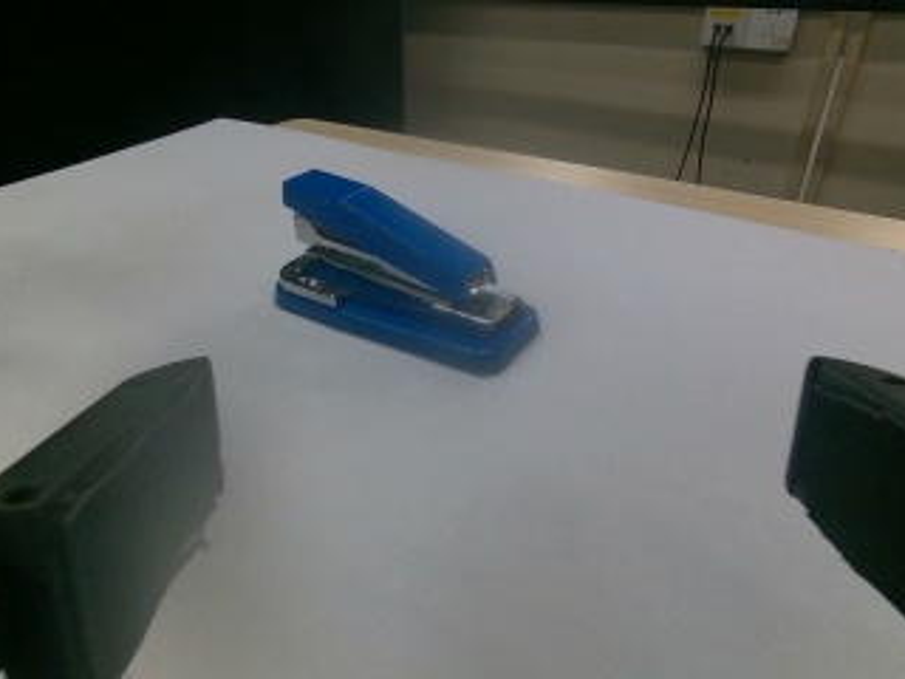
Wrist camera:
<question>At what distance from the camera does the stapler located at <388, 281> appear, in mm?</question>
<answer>288 mm.</answer>
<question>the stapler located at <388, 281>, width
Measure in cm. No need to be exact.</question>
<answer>6 cm.</answer>
